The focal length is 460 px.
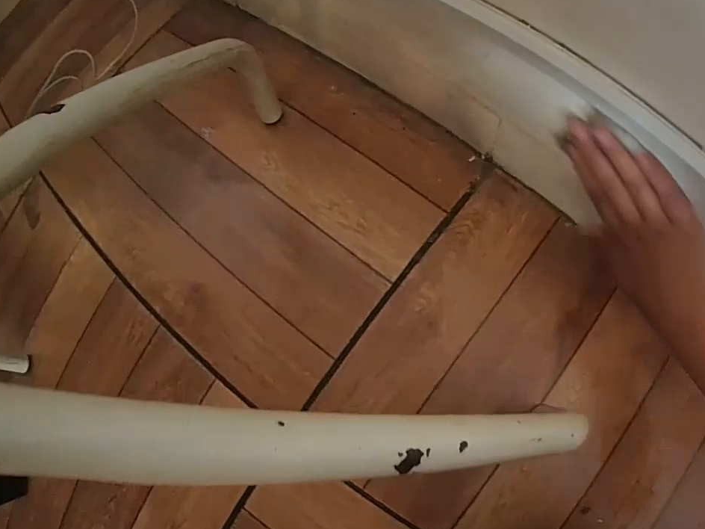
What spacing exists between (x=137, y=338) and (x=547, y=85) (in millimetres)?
425

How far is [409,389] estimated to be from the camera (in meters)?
0.38

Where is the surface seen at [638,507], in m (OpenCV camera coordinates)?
(0.247, 0.220, 0.312)

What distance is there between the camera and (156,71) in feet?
0.78

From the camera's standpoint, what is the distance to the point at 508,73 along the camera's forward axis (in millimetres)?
315

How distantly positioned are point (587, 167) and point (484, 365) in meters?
0.19

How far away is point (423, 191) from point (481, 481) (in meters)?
0.27

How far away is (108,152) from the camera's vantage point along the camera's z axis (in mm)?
488

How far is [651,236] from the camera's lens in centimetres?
27.6

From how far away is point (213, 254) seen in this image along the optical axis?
439 mm

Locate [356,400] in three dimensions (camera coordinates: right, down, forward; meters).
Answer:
(0.001, 0.114, 0.382)

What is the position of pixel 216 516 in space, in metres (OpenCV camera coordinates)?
(-0.142, 0.221, 0.371)

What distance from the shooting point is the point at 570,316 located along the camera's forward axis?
1.236 ft

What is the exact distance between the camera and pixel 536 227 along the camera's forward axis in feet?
1.32

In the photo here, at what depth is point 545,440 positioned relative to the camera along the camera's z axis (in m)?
0.20
